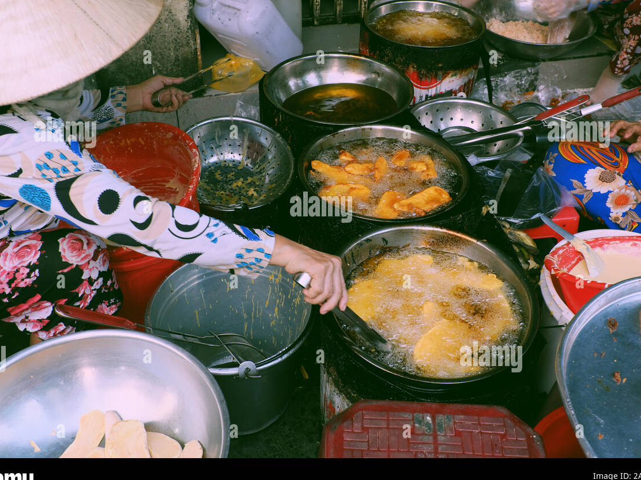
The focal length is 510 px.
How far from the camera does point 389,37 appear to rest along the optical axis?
11.0 ft

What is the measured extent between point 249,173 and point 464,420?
188cm

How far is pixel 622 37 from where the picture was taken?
382cm

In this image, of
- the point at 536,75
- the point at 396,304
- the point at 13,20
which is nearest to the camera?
the point at 13,20

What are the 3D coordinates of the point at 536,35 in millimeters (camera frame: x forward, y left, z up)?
(3933, -1676, 1587)

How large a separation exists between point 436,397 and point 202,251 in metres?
0.84

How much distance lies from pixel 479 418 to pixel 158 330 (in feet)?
3.90

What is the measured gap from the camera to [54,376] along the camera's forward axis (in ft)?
5.27

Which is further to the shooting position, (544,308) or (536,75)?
(536,75)

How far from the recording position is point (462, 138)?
8.42 ft

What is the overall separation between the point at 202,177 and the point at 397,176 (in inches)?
43.3

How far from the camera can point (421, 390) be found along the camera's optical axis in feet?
5.05

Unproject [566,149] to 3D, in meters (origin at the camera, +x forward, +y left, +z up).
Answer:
(2.87, -1.39, 0.51)

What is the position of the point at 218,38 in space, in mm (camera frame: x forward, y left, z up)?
(3575, 716, 1421)

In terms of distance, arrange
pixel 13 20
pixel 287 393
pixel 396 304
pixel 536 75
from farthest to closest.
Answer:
1. pixel 536 75
2. pixel 287 393
3. pixel 396 304
4. pixel 13 20

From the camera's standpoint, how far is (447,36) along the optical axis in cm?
340

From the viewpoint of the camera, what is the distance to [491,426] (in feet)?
4.39

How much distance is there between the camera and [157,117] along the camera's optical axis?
11.3 feet

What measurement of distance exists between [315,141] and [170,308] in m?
0.99

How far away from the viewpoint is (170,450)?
1514 millimetres

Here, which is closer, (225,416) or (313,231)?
(225,416)

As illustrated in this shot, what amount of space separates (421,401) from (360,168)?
1.15 metres

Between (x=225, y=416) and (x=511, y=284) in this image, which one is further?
(x=511, y=284)
